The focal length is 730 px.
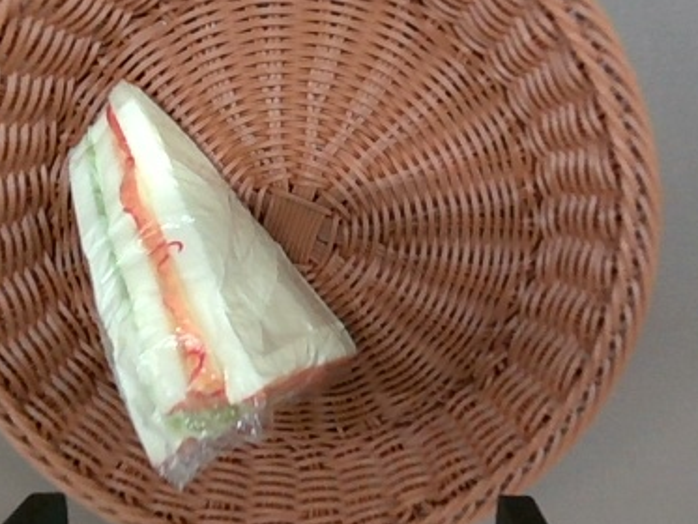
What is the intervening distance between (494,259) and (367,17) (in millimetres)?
118

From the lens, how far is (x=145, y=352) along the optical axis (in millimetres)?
235

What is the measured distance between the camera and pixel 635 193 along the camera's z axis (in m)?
0.28

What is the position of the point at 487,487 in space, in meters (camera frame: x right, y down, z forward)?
(0.059, 0.096, 0.307)

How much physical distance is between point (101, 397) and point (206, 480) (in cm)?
6.2

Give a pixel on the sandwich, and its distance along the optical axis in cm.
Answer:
(197, 285), 23.9 cm

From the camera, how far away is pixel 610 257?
0.29 meters

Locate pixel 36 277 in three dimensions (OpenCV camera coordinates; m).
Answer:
(-0.140, 0.007, 0.322)

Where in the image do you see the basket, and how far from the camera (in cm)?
[487,96], 31.3 cm

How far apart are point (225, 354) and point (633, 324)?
16.5 centimetres

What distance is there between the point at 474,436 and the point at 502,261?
8.0cm

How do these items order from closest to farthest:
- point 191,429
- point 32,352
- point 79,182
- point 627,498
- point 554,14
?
point 191,429 < point 554,14 < point 79,182 < point 32,352 < point 627,498

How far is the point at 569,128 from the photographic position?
0.29m

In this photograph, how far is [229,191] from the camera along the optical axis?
0.29 m

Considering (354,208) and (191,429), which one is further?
(354,208)

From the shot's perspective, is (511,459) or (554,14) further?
(511,459)

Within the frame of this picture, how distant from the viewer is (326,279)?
0.33 m

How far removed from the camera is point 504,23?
284 millimetres

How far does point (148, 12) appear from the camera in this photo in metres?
0.30
